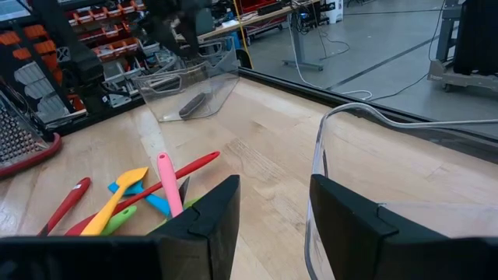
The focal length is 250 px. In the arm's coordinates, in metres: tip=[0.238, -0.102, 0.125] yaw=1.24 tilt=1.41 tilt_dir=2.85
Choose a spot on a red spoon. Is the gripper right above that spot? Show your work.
Red spoon: at (203, 160)
Spot straight below the gripper: below the picture
Error right in the picture: about -0.103 m
Error up in the picture: about 0.201 m
Picture right, in the arm's axes = (cos(yaw), sin(yaw)) = (cos(1.24), sin(1.24)) = (0.325, 0.946)
Picture up, in the arm's axes = (-sin(yaw), cos(yaw)) = (-0.946, 0.325)
Move = error right * picture right + error up * picture up = -0.103 * (0.325, 0.946) + 0.201 * (-0.946, 0.325) = (-0.224, -0.032) m
New position = tip + move = (0.238, -0.102) + (-0.224, -0.032) = (0.014, -0.134) m
Distance to move = sqrt((-0.224)^2 + (-0.032)^2) = 0.226 m
Lined up (within 0.02 m)? 0.226 >= 0.02, so no
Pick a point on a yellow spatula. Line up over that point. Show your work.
Yellow spatula: at (132, 176)
Spot straight below the gripper: below the picture
Error right in the picture: about -0.217 m
Error up in the picture: about 0.209 m
Picture right, in the arm's axes = (cos(yaw), sin(yaw)) = (cos(1.24), sin(1.24)) = (0.325, 0.946)
Picture up, in the arm's axes = (-sin(yaw), cos(yaw)) = (-0.946, 0.325)
Move = error right * picture right + error up * picture up = -0.217 * (0.325, 0.946) + 0.209 * (-0.946, 0.325) = (-0.268, -0.137) m
New position = tip + move = (0.238, -0.102) + (-0.268, -0.137) = (-0.030, -0.239) m
Distance to move = sqrt((-0.268)^2 + (-0.137)^2) = 0.301 m
Already lined up (within 0.02 m)? 0.301 >= 0.02, so no
